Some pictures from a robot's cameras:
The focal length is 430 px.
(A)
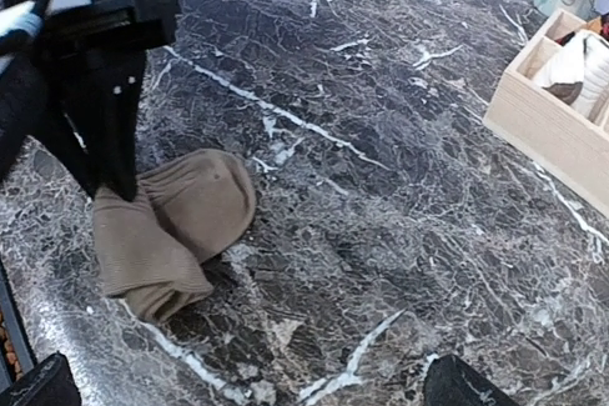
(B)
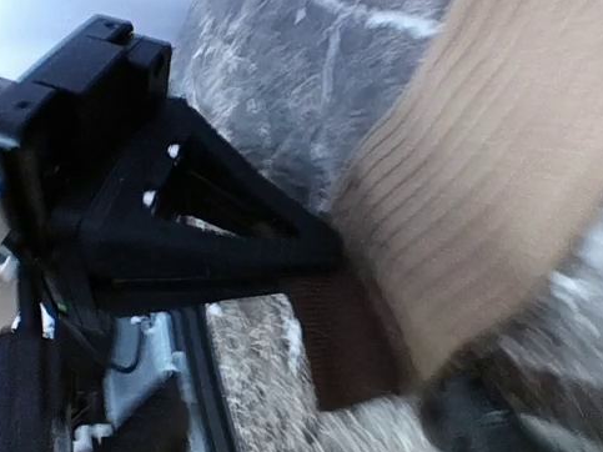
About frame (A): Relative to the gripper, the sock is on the left.
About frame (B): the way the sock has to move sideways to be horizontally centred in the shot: left.
